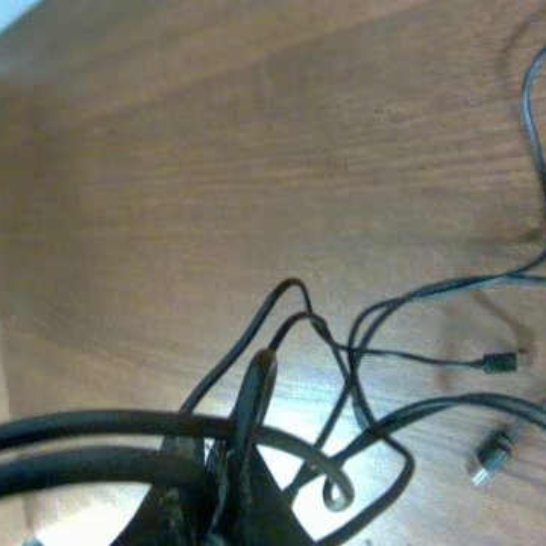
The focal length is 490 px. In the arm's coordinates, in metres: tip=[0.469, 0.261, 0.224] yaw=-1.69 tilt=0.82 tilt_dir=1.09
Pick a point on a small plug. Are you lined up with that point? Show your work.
Small plug: pixel (492, 454)
Going straight down, the gripper lands at: (539, 289)
Error right in the picture ≈ -0.014 m
Error up in the picture ≈ -0.099 m
Picture right, in the arm's axes = (cos(yaw), sin(yaw)) = (cos(-1.69), sin(-1.69)) = (-0.119, -0.993)
Picture up, in the arm's axes = (-sin(yaw), cos(yaw)) = (0.993, -0.119)
Move = error right × picture right + error up × picture up = -0.014 × (-0.119, -0.993) + (-0.099) × (0.993, -0.119) = (-0.097, 0.026) m
Goal = tip + move = (0.469, 0.261) + (-0.097, 0.026) = (0.372, 0.287) m
Distance to move = √((-0.097)² + 0.026²) = 0.100 m
Lined up (within 0.02 m)? 0.100 ≥ 0.02, so no
